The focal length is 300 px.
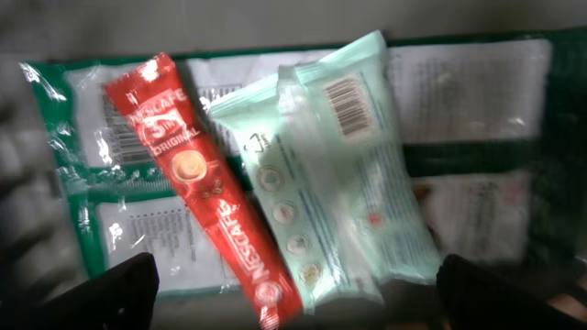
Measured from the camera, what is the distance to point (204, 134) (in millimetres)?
155

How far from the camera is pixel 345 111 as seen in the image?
0.501 ft

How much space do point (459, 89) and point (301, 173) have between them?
0.320 feet

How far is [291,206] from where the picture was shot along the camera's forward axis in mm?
157

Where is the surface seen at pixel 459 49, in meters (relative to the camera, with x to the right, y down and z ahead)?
(0.088, -0.061, 0.157)

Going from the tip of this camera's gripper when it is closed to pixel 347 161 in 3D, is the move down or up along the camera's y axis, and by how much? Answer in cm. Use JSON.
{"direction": "up", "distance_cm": 3.6}

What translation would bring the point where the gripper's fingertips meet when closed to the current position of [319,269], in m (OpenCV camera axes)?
(0.015, 0.024, 0.070)

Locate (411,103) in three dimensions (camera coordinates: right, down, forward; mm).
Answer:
(63, -33, 160)

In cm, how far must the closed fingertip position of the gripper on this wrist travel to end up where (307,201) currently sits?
6.4

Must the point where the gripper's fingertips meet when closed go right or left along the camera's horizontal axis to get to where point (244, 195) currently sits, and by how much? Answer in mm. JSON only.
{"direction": "left", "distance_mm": 27}

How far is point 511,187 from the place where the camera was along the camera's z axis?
6.88 inches

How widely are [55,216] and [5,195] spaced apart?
0.03 metres

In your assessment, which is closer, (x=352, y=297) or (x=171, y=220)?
(x=171, y=220)

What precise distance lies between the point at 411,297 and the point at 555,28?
6.82 inches

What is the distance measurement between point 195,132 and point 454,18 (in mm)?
147

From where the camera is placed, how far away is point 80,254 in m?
0.17

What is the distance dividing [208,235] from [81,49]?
4.57 inches

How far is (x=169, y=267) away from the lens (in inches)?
6.77

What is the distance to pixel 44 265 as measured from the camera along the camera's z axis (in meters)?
0.18

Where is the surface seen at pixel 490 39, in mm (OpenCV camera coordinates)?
(104, -67, 157)

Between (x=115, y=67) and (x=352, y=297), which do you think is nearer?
(x=115, y=67)

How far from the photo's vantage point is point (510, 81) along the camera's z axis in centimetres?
16.1

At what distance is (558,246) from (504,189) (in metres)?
0.06

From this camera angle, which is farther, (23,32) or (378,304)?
(378,304)

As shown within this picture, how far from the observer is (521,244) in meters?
0.18
